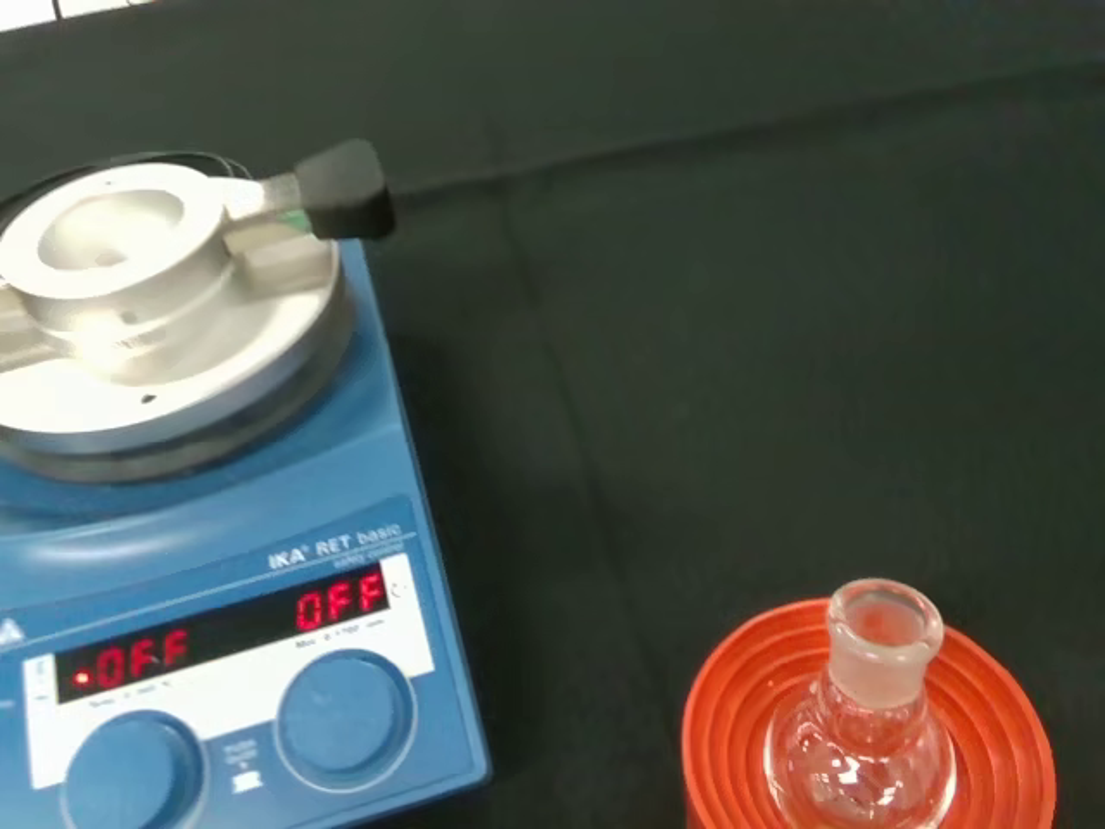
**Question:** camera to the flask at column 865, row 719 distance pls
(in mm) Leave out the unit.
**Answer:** 264

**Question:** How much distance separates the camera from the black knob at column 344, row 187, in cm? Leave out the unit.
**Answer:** 37.4

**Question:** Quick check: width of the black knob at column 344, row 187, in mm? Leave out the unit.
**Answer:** 30

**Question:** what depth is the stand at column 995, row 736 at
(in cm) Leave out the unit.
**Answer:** 28.8

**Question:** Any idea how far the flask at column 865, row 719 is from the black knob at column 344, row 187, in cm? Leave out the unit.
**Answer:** 24.4

